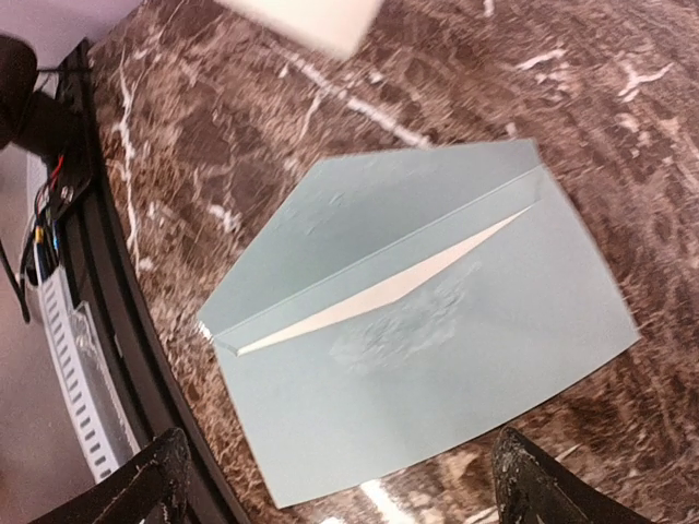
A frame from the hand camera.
the envelope near (437, 371) separation from fingertips: 9.6 cm
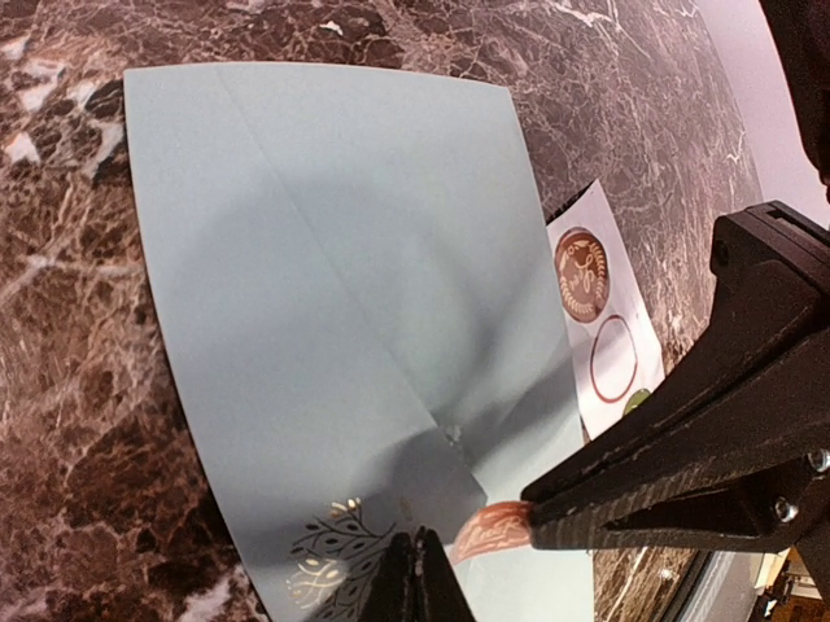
the sticker strip near (603, 314) separation from fingertips: 10.7 cm
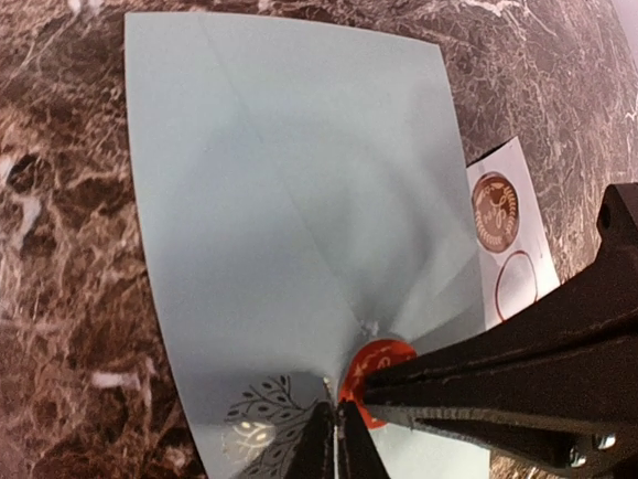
the red round sticker near (377, 371) separation from fingertips: 1.7 cm
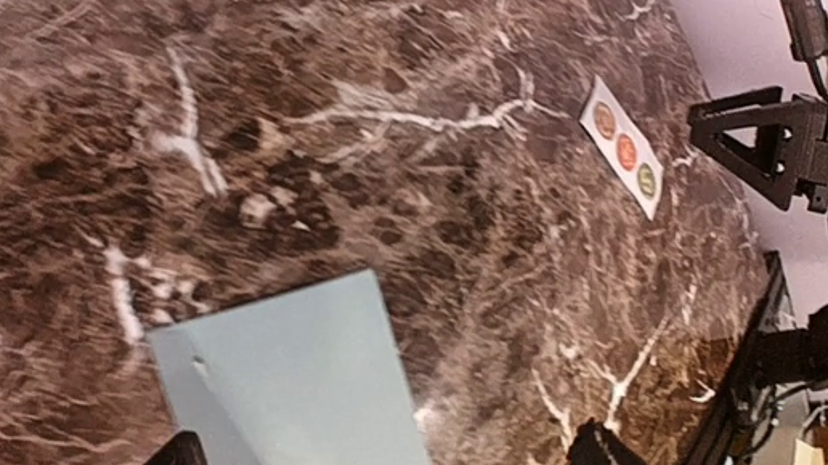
the strip near (625, 146) separation from fingertips: 40.1 cm
